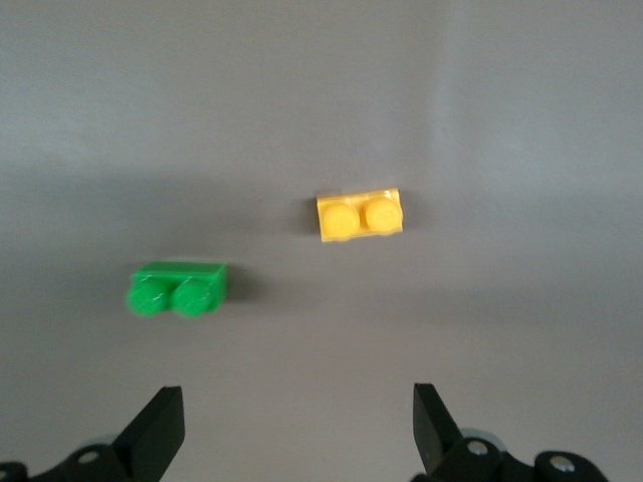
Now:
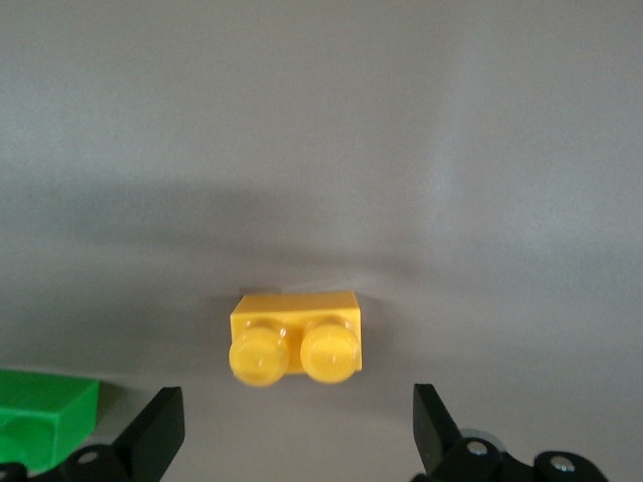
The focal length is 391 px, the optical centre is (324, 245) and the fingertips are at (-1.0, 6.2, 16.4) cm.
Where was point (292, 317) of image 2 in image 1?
[355, 199]
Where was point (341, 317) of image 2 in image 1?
[385, 197]
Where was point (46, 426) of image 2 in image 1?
[206, 284]
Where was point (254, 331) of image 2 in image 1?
[335, 207]
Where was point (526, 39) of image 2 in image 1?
out of view
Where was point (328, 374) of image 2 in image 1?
[384, 228]
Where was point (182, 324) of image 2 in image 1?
[278, 220]
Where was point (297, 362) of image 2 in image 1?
[365, 223]
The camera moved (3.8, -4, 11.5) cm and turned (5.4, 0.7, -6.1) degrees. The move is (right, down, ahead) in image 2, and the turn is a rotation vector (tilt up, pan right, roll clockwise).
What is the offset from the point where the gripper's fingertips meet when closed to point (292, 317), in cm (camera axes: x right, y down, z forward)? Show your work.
Match in image 1: (355, 199)
Lens distortion: small
With the camera's turn undone = (355, 199) rotated by (-5.4, -0.7, 6.1) degrees = (353, 239)
Disparity in y = 239 - 317 = -78 px
Pixels from centre = 239 - 245 = -6 px
Depth = (focal length * move down - pixels from centre * move ahead) / disparity = (391 * (-4) - (-6) * 11.5) / (-78) = (-1564 - (-69)) / (-78) = -1495 / (-78) = 19.2 cm
Right of the camera = (x - centre x) * depth / focal length = (292 - 324) * 19.2 / 391 = -1.6 cm
Down from the camera = (y - centre y) * depth / focal length = (317 - 245) * 19.2 / 391 = 3.5 cm
From the fingertips = (right, down, depth) - fingertips = (-1.6, 3.5, 19.2) - (-1.0, 6.2, 16.4) = (-0.6, -2.7, 2.8) cm
If I closed now, would that point be between the fingertips? no
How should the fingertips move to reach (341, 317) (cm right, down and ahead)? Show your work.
Match in image 1: (385, 197)
Lens distortion: small
With the camera's turn undone = (385, 197) rotated by (-5.4, -0.7, 6.1) degrees = (383, 241)
Disparity in y = 241 - 317 = -76 px
Pixels from centre = 241 - 245 = -4 px
Depth = (focal length * move down - pixels from centre * move ahead) / disparity = (391 * (-4) - (-4) * 11.5) / (-76) = (-1564 - (-46)) / (-76) = -1518 / (-76) = 20.0 cm
Right of the camera = (x - centre x) * depth / focal length = (341 - 324) * 20.0 / 391 = 0.9 cm
Down from the camera = (y - centre y) * depth / focal length = (317 - 245) * 20.0 / 391 = 3.7 cm
From the fingertips = (right, down, depth) - fingertips = (0.9, 3.7, 20.0) - (-1.0, 6.2, 16.4) = (1.9, -2.5, 3.6) cm
If I closed now, would that point be between the fingertips? no
